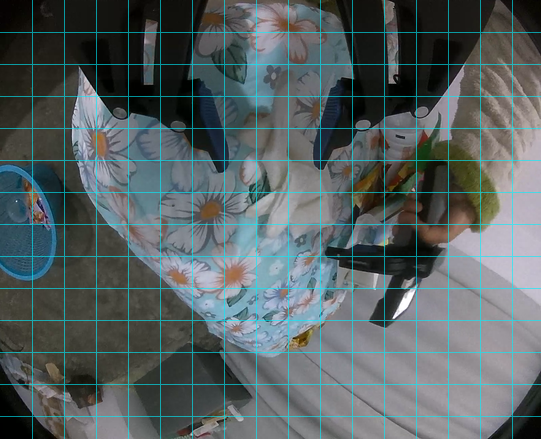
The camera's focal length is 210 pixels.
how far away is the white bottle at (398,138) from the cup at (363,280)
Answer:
Roughly 0.258m
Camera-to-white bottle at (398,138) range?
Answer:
Roughly 0.225m
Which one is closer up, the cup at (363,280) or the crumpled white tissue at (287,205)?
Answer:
The crumpled white tissue
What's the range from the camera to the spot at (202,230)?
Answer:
Roughly 0.150m
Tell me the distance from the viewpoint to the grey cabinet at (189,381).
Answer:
Roughly 0.736m
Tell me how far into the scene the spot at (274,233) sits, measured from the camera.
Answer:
Roughly 0.182m
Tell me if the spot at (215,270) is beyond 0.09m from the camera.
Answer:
Yes
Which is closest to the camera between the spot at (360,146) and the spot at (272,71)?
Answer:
The spot at (272,71)
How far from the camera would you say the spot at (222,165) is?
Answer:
Roughly 0.110m
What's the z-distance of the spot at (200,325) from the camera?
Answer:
Roughly 0.925m
